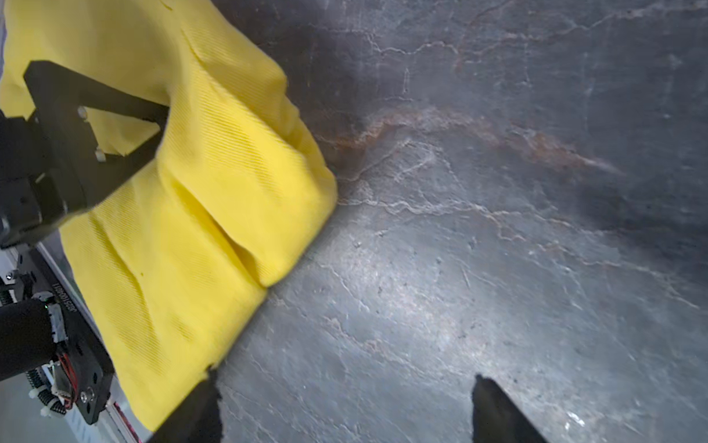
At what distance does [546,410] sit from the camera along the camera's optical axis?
164 millimetres

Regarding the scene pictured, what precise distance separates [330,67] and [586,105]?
11.4cm

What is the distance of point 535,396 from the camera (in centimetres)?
16.5

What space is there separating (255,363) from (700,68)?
0.246m

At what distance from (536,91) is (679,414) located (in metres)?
0.114

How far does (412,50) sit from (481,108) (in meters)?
0.040

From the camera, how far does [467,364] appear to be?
0.178 meters

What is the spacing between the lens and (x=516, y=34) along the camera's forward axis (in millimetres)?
149

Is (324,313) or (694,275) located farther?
(324,313)

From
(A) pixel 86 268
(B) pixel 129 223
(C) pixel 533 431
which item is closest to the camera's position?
(C) pixel 533 431

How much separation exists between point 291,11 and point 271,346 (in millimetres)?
179

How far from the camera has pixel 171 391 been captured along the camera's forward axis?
252 mm

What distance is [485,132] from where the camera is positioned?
0.160 m

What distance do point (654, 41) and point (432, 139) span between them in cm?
8.1

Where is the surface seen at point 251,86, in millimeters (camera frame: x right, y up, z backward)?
(-44, 54, -160)

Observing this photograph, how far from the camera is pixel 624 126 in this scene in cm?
13.7

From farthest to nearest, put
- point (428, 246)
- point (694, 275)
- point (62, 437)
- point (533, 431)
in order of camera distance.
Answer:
point (62, 437) > point (428, 246) > point (694, 275) > point (533, 431)

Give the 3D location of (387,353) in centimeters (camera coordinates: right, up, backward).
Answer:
(1.6, -5.9, -19.8)

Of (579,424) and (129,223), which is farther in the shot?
(129,223)

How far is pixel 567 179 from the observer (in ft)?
0.485

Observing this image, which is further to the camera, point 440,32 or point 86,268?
point 86,268

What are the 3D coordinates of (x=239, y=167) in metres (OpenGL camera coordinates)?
(-0.050, 0.022, -0.168)

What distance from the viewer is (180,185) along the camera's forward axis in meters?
0.189
